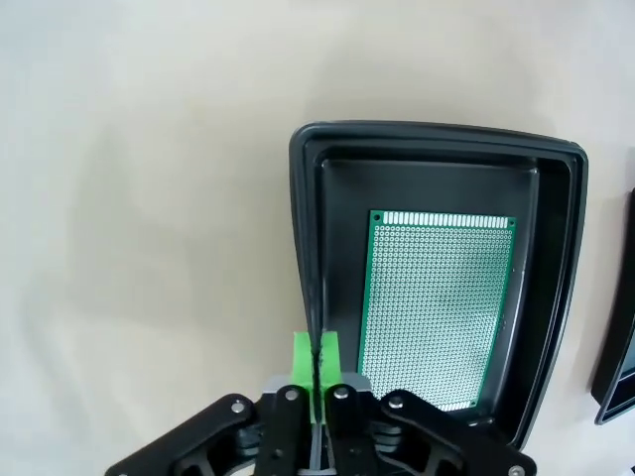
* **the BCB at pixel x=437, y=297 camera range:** 16.9cm
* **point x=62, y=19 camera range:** 12.9cm
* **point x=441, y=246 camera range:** 16.2cm
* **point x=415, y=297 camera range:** 16.8cm
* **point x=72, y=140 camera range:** 14.6cm
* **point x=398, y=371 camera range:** 17.8cm
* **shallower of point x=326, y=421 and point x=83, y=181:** point x=326, y=421
